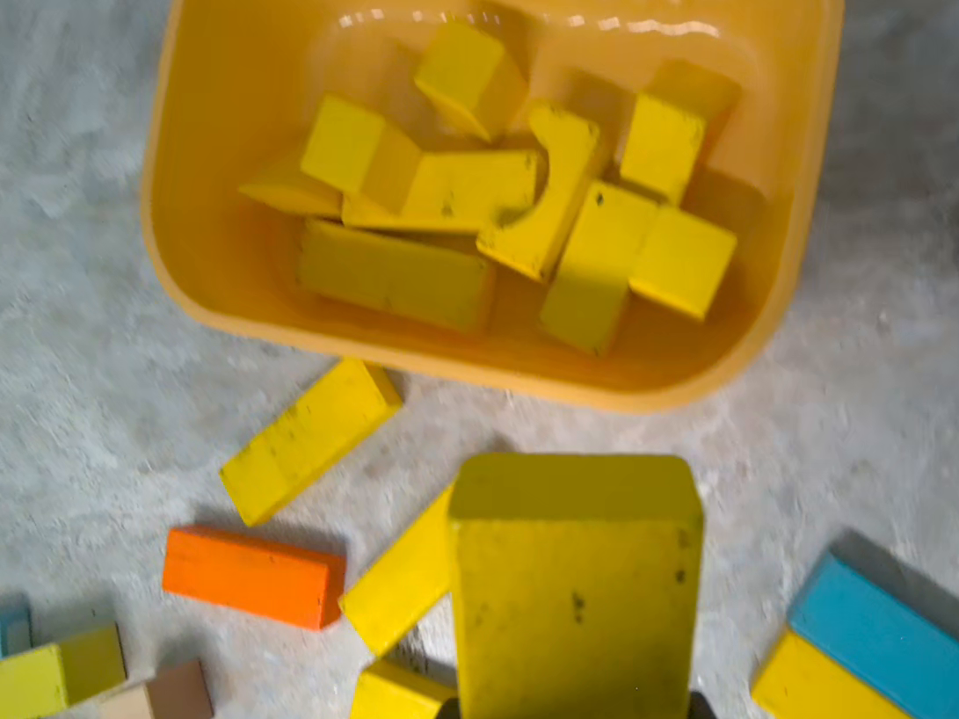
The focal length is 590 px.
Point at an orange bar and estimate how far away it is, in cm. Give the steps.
Position in the image: (258, 577)
Opposite edges: (246, 611), (262, 539)
Size in pixels = sqrt((262 - 246)^2 + (611 - 539)^2) = 74 px
Physical size ≈ 3.1 cm
Depth = focal length * physical size / size in pixels = 590 * 3.1 / 74 = 24.7 cm
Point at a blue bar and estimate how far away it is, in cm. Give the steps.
Position in the image: (856, 624)
Opposite edges: (905, 710), (954, 639)
Size in pixels = sqrt((954 - 905)^2 + (710 - 639)^2) = 86 px
Physical size ≈ 2.9 cm
Depth = focal length * physical size / size in pixels = 590 * 2.9 / 86 = 19.9 cm
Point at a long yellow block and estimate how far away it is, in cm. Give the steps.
Position in the image: (352, 401)
Opposite edges: (285, 413), (330, 466)
Size in pixels = sqrt((330 - 285)^2 + (466 - 413)^2) = 70 px
Physical size ≈ 3.0 cm
Depth = focal length * physical size / size in pixels = 590 * 3.0 / 70 = 25.3 cm
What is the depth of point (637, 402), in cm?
18.3
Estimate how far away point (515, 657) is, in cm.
7.3
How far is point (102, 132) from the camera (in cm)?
30.4
